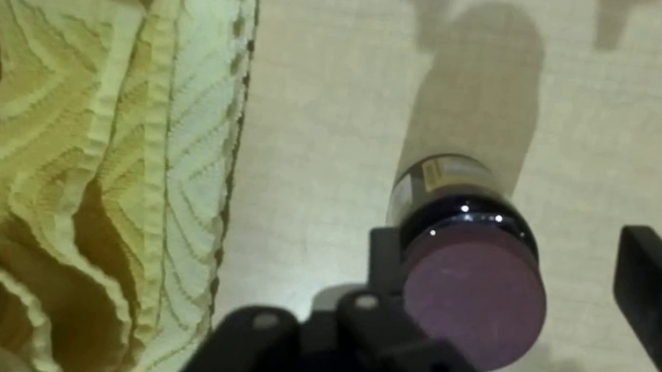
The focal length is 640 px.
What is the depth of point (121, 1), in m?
0.196
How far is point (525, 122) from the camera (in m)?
0.251
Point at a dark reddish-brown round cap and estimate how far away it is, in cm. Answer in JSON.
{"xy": [474, 280], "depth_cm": 16.6}
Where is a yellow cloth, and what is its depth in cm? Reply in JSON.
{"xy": [40, 40], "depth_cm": 19.3}
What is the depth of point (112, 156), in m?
0.231
